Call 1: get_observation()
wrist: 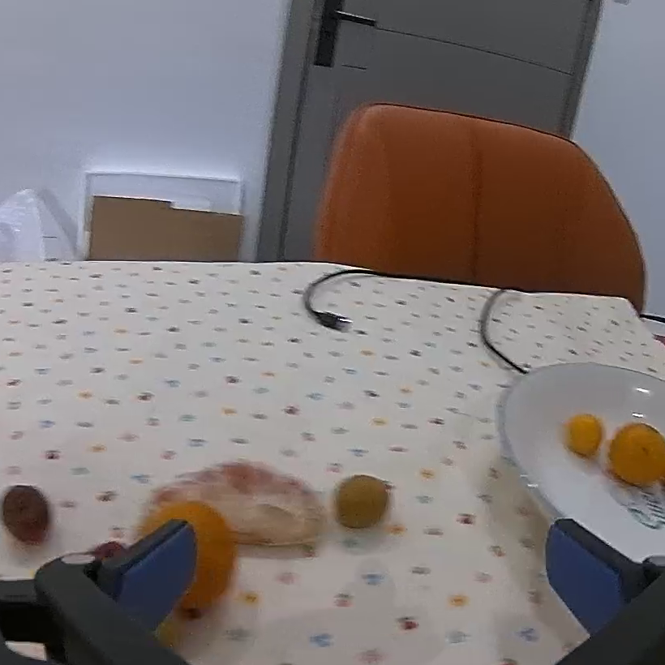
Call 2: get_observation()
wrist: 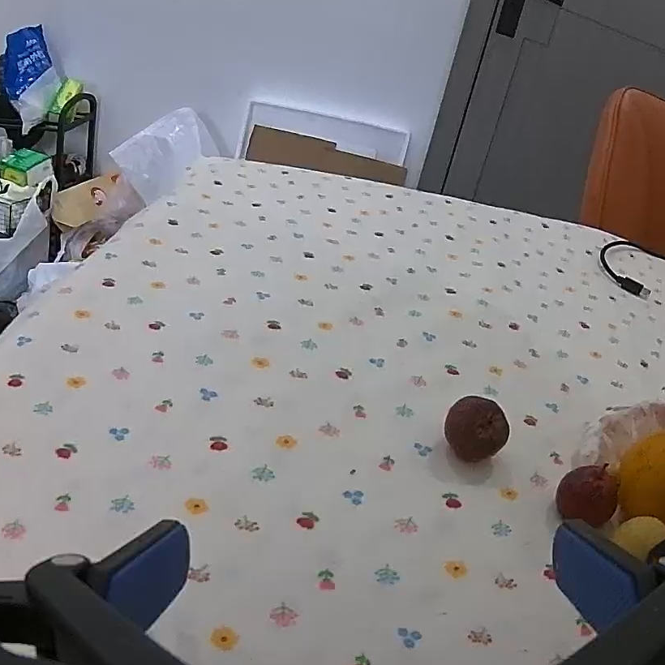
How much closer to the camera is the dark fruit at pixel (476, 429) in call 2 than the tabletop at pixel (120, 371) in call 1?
12.3 cm
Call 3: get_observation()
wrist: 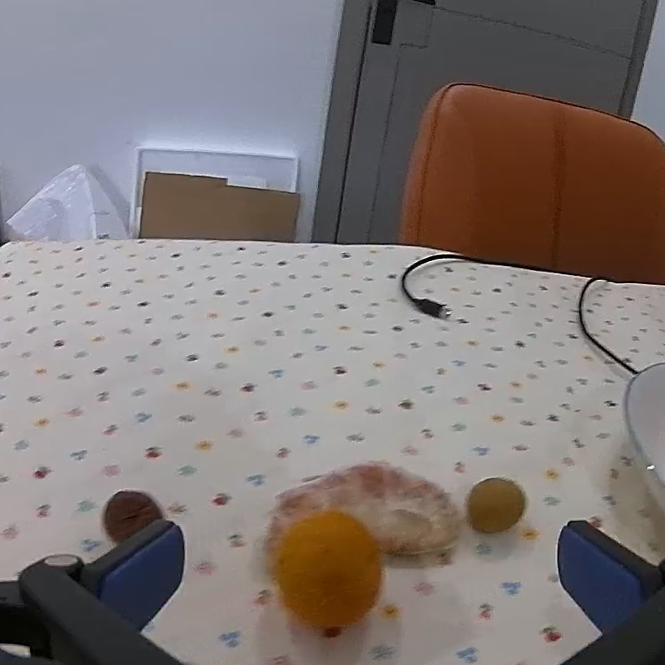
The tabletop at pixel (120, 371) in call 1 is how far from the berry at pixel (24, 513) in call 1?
14.7 cm
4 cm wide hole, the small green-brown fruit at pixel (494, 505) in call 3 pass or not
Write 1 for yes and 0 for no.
1
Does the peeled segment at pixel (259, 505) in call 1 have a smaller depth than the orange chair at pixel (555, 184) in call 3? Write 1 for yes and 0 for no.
1
